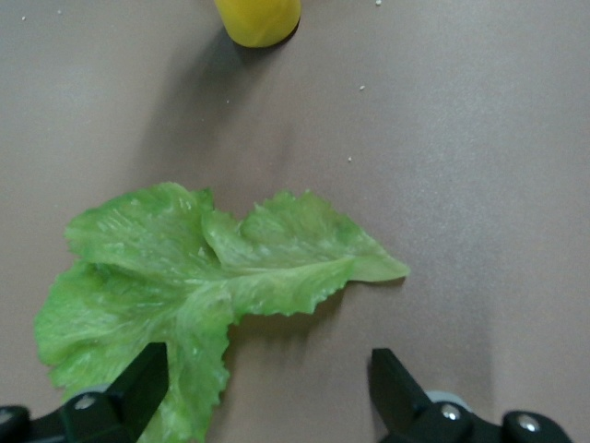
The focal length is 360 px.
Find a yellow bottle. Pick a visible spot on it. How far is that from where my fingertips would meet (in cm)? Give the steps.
Where the fingertips would meet: at (273, 353), depth ~ 16.4 cm
Yellow bottle: at (256, 23), depth ~ 19.5 cm
Forward = object depth - fingertip depth = 19.5 - 16.4 = 3.1 cm
Right of the fingertips ~ -1.1 cm
Down from the fingertips ~ -16.9 cm
Straight-line distance = sqrt(forward**2 + right**2 + down**2) = sqrt(3.1**2 + (-1.1)**2 + (-16.9)**2) = 17.2 cm
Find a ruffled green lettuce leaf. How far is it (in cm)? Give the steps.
Pixel: (169, 269)
Edge pixels: (65, 389), (307, 192)
Span in pixels = sqrt((307 - 65)**2 + (389 - 192)**2) = 312 px
Physical span ~ 14.0 cm
Distance from the camera = focal length * physical span / span in pixels = 360 * 14.0 / 312 = 16.2 cm
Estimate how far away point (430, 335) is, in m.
0.143
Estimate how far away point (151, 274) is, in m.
0.159
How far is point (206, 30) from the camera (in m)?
0.227
